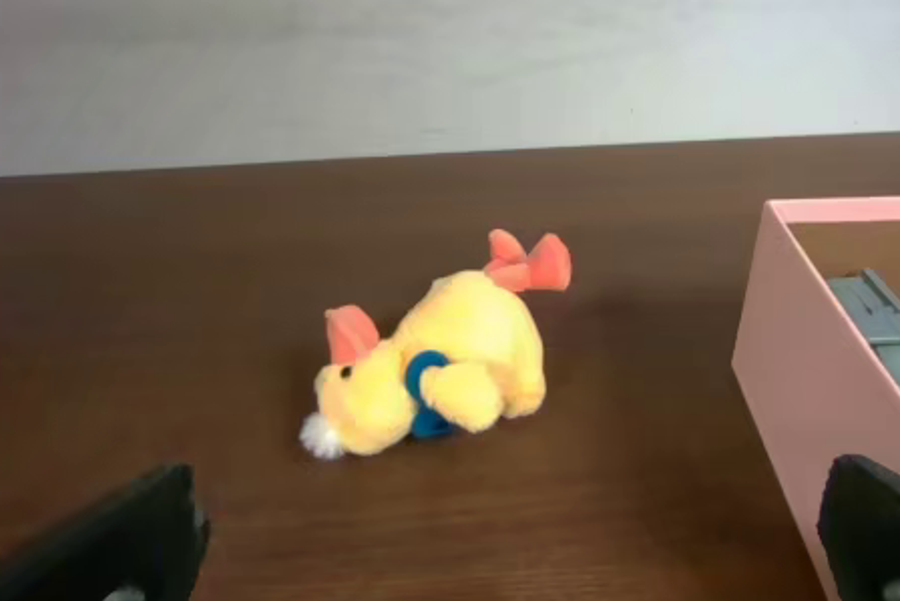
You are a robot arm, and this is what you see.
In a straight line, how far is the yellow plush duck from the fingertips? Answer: 207 millimetres
